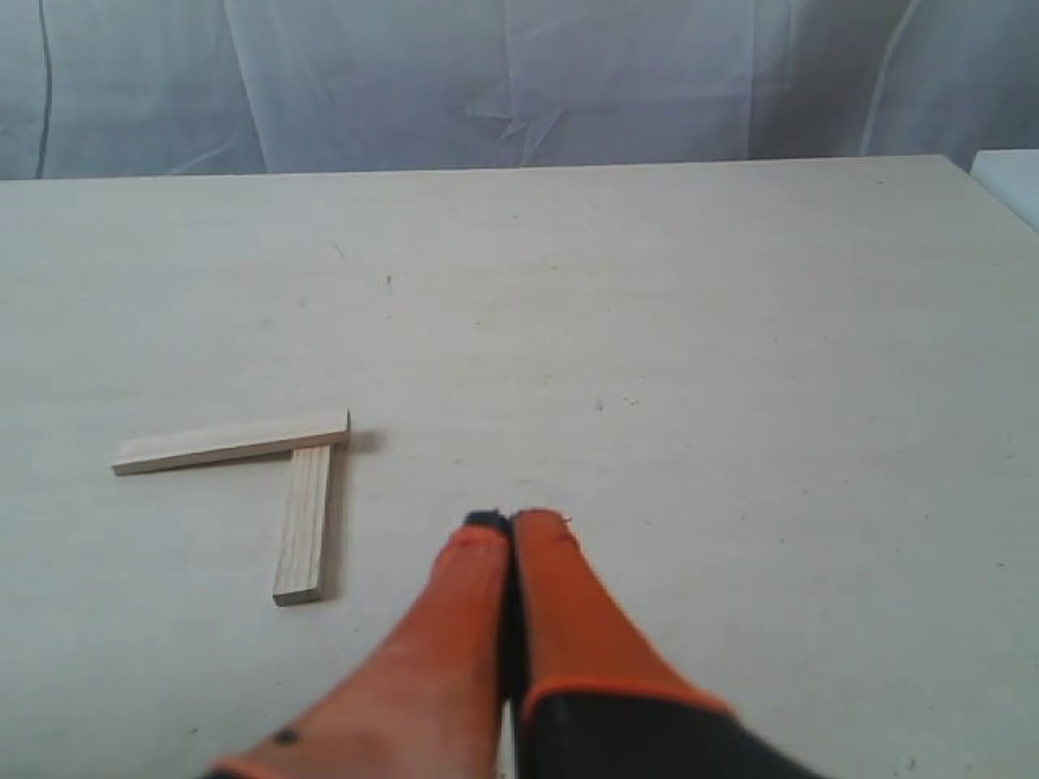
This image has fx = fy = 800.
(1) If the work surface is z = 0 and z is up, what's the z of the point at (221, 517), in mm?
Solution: 0
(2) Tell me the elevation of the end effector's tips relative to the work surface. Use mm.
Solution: 174
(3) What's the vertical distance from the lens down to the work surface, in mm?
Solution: 271
